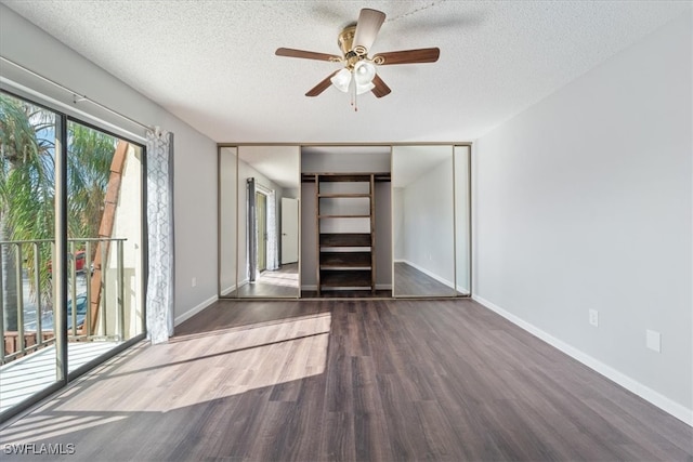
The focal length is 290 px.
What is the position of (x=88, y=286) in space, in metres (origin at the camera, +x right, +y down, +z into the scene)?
(-2.45, 0.52, 2.75)

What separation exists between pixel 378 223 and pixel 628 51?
135 inches

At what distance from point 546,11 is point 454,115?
5.16 feet

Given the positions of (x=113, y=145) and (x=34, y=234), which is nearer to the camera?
(x=34, y=234)

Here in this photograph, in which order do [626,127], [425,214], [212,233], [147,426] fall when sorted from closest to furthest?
[147,426] → [626,127] → [212,233] → [425,214]

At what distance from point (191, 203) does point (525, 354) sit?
152 inches

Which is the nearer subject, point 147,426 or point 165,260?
point 147,426

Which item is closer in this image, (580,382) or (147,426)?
(147,426)

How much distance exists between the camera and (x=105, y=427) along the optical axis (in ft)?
5.30

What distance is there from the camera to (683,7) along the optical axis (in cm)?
162

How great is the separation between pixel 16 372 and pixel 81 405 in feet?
2.40

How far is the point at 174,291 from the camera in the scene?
3.05 m

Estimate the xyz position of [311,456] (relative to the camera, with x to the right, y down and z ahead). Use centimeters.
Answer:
(-17, 110, 141)

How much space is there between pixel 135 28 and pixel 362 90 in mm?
1472

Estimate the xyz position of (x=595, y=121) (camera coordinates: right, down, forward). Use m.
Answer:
(1.91, -0.84, 2.23)

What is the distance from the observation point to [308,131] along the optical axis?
372 cm

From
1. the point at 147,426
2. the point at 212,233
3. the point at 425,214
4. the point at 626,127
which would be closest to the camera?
the point at 147,426

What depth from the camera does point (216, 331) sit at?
3.07 m

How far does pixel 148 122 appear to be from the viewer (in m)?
2.81

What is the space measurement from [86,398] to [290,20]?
2.73m

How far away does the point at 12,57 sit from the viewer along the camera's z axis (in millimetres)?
1675

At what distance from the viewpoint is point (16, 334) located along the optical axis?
7.17 ft

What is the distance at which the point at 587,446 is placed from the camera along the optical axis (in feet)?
4.82
